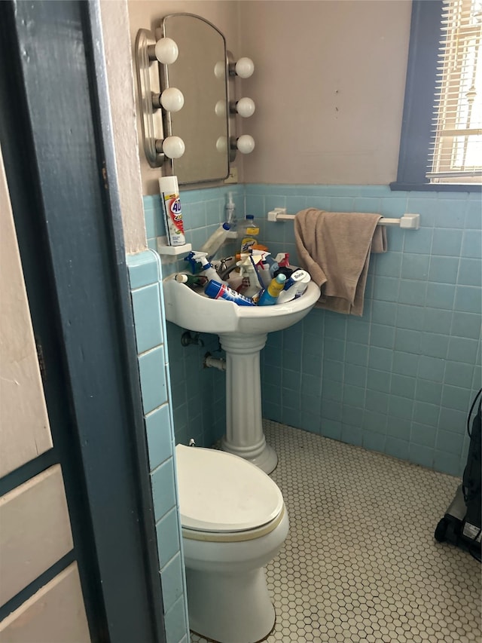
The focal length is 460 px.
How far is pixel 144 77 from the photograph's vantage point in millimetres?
1521

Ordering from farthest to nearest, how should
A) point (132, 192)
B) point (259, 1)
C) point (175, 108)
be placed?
point (259, 1) → point (175, 108) → point (132, 192)

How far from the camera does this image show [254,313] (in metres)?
1.60

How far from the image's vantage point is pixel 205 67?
174 centimetres

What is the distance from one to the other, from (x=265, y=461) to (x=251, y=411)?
25cm

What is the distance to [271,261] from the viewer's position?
1.84 m

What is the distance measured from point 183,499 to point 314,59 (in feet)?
5.51

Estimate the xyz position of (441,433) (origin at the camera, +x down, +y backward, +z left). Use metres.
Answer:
(0.47, -1.94, -0.85)

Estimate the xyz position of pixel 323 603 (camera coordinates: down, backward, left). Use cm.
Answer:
(90, -145, -26)

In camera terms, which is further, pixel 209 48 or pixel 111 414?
pixel 209 48

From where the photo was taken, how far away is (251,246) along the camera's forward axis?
1.96 meters

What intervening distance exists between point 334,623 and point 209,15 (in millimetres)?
2148

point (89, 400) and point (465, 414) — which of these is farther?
point (465, 414)

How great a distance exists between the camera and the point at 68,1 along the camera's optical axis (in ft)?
1.49

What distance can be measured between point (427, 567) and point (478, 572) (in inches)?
6.5

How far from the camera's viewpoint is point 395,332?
1934 mm

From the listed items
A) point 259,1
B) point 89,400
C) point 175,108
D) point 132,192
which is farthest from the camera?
point 259,1

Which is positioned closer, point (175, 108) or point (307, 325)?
point (175, 108)

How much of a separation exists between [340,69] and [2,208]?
5.59ft

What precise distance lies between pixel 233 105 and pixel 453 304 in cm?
122

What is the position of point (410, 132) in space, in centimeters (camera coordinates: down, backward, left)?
(-71, -171, -64)

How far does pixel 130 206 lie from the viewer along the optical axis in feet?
2.15

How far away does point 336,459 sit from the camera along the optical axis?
2.11m
